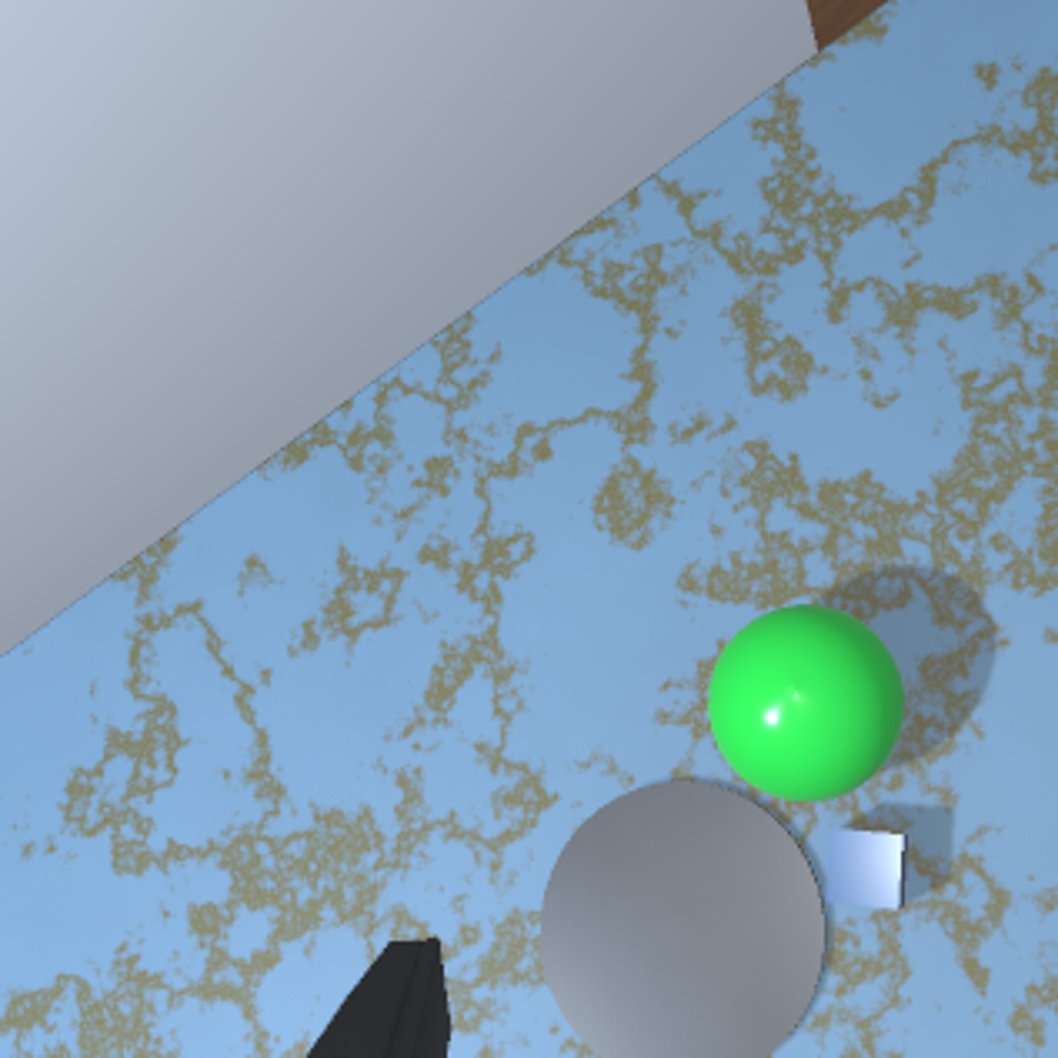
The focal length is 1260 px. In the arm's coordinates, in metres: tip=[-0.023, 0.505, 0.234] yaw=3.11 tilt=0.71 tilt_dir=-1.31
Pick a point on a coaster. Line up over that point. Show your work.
Coaster: pixel (682, 932)
Where the gripper would land, going straight down: (895, 898)
Offset right in the image ≈ -0.067 m
Offset up in the image ≈ -0.009 m
Image right, in the arm's axes = (cos(yaw), sin(yaw)) = (cos(3.11), sin(3.11)) = (-1.000, 0.032)
Image up, in the arm's axes = (-sin(yaw), cos(yaw)) = (-0.032, -1.000)
Move = offset right × image right + offset up × image up = -0.067 × (-1.000, 0.032) + (-0.009) × (-0.032, -1.000) = (0.067, 0.007) m
Target = tip + move = (-0.023, 0.505) + (0.067, 0.007) = (0.044, 0.512) m
Distance to move = √(0.067² + 0.007²) = 0.067 m
Lined up before moving (within 0.02 m)? 0.067 ≥ 0.02, so no
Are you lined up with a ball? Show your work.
Ball: pixel (806, 702)
Where the gripper would land, going straight down: (895, 898)
Offset right in the image ≈ -0.018 m
Offset up in the image ≈ 0.053 m
Image right, in the arm's axes = (cos(yaw), sin(yaw)) = (cos(3.11), sin(3.11)) = (-1.000, 0.032)
Image up, in the arm's axes = (-sin(yaw), cos(yaw)) = (-0.032, -1.000)
Move = offset right × image right + offset up × image up = -0.018 × (-1.000, 0.032) + 0.053 × (-0.032, -1.000) = (0.016, -0.054) m
Target = tip + move = (-0.023, 0.505) + (0.016, -0.054) = (-0.007, 0.451) m
Distance to move = √(0.016² + (-0.054)²) = 0.056 m
Lined up (within 0.02 m)? 0.056 ≥ 0.02, so no
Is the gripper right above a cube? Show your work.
Cube: pixel (866, 869)
Where the gripper would land, going straight down: (895, 898)
Offset right in the image ≈ -0.008 m
Offset up in the image ≈ 0.009 m
Image right, in the arm's axes = (cos(yaw), sin(yaw)) = (cos(3.11), sin(3.11)) = (-1.000, 0.032)
Image up, in the arm's axes = (-sin(yaw), cos(yaw)) = (-0.032, -1.000)
Move = offset right × image right + offset up × image up = -0.008 × (-1.000, 0.032) + 0.009 × (-0.032, -1.000) = (0.008, -0.009) m
Target = tip + move = (-0.023, 0.505) + (0.008, -0.009) = (-0.015, 0.496) m
Distance to move = √(0.008² + (-0.009)²) = 0.012 m
Lined up (within 0.02 m)? 0.012 < 0.02, so yes
